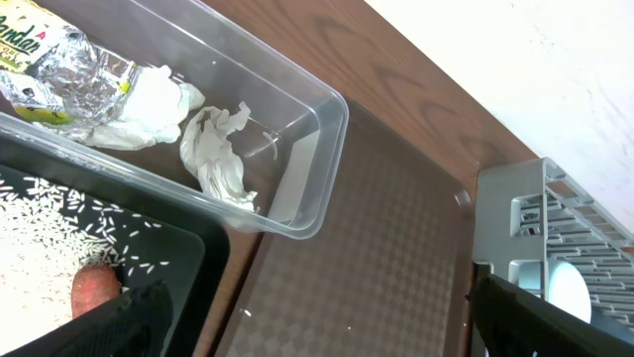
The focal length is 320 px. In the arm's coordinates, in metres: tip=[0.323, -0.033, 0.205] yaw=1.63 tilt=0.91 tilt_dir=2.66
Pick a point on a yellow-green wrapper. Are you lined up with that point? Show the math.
Yellow-green wrapper: at (24, 45)
Going straight down, the gripper lands at: (176, 278)
Offset right in the image ≈ -0.127 m
Offset up in the image ≈ 0.162 m
Image right, in the arm's axes = (cos(yaw), sin(yaw)) = (cos(1.63), sin(1.63)) = (-0.059, 0.998)
Image up, in the arm's axes = (-sin(yaw), cos(yaw)) = (-0.998, -0.059)
Move = offset right × image right + offset up × image up = -0.127 × (-0.059, 0.998) + 0.162 × (-0.998, -0.059) = (-0.154, -0.136) m
Goal = tip + move = (0.323, -0.033) + (-0.154, -0.136) = (0.169, -0.169) m
Length of the move = √((-0.154)² + (-0.136)²) = 0.205 m
Lined up (within 0.02 m)? 0.205 ≥ 0.02, so no
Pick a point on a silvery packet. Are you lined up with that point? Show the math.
Silvery packet: at (80, 80)
Going straight down, the gripper lands at: (176, 278)
Offset right in the image ≈ -0.089 m
Offset up in the image ≈ 0.137 m
Image right, in the arm's axes = (cos(yaw), sin(yaw)) = (cos(1.63), sin(1.63)) = (-0.059, 0.998)
Image up, in the arm's axes = (-sin(yaw), cos(yaw)) = (-0.998, -0.059)
Move = offset right × image right + offset up × image up = -0.089 × (-0.059, 0.998) + 0.137 × (-0.998, -0.059) = (-0.131, -0.097) m
Goal = tip + move = (0.323, -0.033) + (-0.131, -0.097) = (0.192, -0.130) m
Length of the move = √((-0.131)² + (-0.097)²) = 0.163 m
Lined up (within 0.02 m)? 0.163 ≥ 0.02, so no
